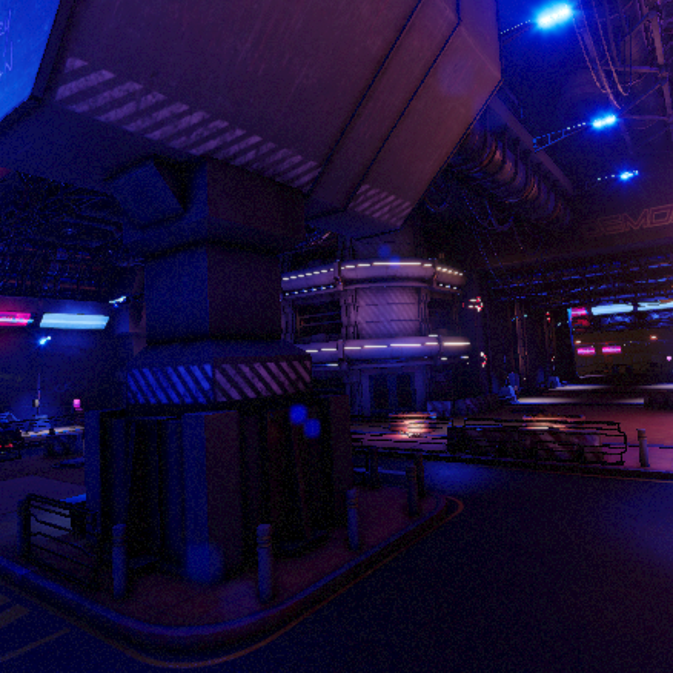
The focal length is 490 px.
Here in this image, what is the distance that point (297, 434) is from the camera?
32.6 feet

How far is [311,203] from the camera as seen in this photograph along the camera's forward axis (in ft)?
40.0

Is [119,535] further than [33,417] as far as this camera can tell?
No

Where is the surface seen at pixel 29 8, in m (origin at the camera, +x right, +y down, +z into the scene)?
(-4.28, -4.60, 6.95)

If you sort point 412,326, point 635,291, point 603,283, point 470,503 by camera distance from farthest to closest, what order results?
point 635,291
point 603,283
point 412,326
point 470,503

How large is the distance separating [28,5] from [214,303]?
17.1 feet

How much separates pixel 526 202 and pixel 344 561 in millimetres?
19866

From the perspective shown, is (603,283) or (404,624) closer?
(404,624)

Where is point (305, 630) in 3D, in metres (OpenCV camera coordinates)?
(-0.42, 4.03, 6.84)

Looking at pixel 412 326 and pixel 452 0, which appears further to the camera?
pixel 412 326

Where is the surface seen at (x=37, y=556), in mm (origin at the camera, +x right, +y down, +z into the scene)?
(-5785, 4268, 9846)

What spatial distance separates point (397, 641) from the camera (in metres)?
6.42

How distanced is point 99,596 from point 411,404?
2295cm

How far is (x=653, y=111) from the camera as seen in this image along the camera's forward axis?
22.2 metres

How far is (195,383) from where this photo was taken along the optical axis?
932 centimetres

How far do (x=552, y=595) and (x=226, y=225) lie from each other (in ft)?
27.5

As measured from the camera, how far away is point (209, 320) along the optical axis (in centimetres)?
953

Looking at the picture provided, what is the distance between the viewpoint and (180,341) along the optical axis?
10.1 metres

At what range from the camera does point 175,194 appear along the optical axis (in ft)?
30.9

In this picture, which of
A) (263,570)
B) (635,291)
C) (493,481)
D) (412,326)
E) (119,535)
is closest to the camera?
(263,570)

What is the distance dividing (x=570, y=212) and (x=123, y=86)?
2666 centimetres

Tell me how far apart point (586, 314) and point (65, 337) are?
57.2 m

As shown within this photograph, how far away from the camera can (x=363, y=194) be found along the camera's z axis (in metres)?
12.8
